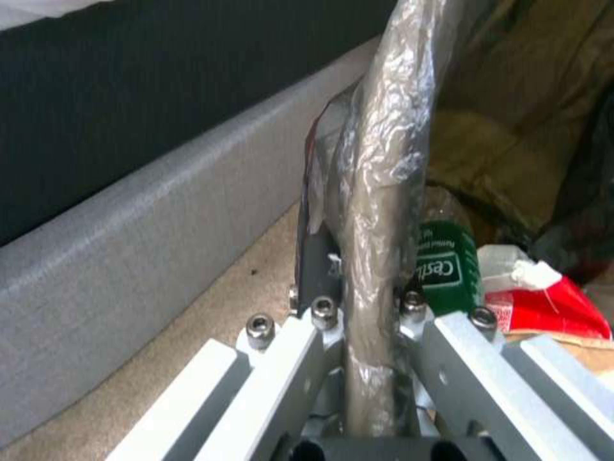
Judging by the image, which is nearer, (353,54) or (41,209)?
(41,209)

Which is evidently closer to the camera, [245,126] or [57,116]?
[57,116]

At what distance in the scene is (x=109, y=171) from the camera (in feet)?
1.053

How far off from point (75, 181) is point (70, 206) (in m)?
0.023

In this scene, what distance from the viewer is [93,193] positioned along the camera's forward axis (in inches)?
12.62

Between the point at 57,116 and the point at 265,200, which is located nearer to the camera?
the point at 57,116

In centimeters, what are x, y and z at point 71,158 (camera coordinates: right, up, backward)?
(-22.2, 5.3, -28.9)

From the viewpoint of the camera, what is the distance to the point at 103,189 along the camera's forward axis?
0.326m

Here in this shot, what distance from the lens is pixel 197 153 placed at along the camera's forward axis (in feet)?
1.209

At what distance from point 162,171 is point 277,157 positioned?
167 mm

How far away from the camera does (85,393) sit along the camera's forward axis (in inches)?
16.37

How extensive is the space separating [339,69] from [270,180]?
0.549 feet

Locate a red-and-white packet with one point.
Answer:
(543,300)

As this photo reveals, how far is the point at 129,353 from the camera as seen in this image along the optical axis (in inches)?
16.95

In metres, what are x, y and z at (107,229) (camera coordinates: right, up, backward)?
(-0.208, 0.003, -0.322)

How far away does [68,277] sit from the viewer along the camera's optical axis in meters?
0.316

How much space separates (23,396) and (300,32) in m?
0.467

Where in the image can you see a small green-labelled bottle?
(448, 269)

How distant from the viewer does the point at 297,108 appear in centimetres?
44.4
